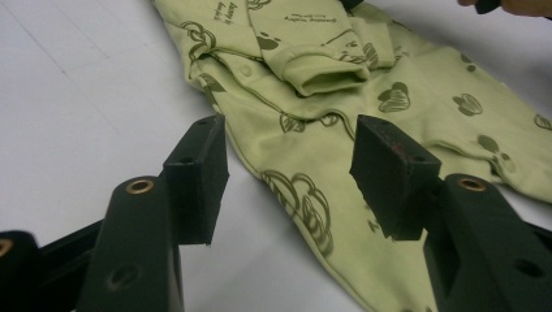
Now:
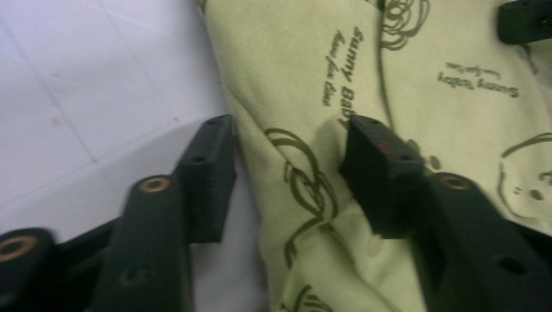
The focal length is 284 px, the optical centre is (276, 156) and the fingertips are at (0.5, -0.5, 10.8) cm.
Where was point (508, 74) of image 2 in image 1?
[331, 15]
